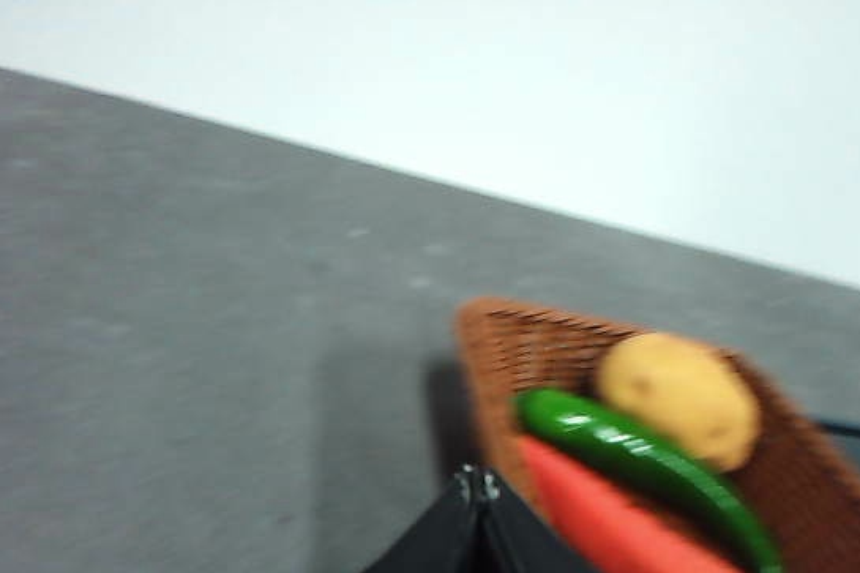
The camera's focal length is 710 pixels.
1. Whether the pepper seen at (x=657, y=474) is to the gripper's right. True or false?
true
2. How much farther forward along the approach axis is the pepper seen at (x=657, y=474) than the fingertips (centimeters)?
19.7 centimeters
